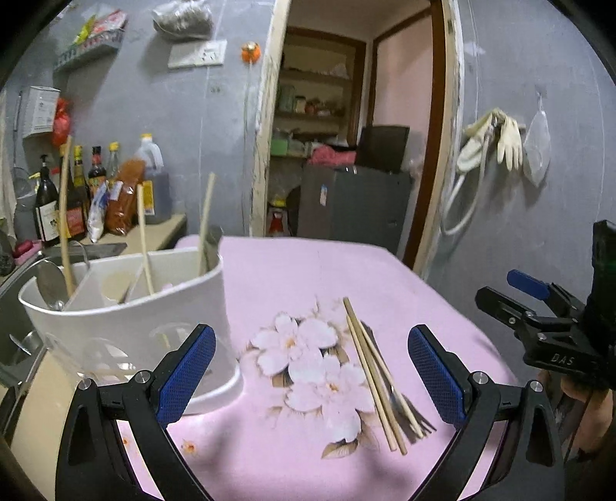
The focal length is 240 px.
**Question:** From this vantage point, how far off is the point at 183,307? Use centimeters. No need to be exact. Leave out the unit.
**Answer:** 12

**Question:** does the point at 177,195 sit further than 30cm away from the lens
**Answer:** Yes.

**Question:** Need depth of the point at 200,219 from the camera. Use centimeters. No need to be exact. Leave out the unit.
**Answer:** 67

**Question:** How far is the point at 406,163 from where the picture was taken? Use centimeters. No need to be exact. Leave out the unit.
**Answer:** 119

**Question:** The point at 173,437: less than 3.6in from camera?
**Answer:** No.

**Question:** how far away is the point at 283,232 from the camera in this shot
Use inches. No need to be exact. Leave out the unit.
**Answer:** 70

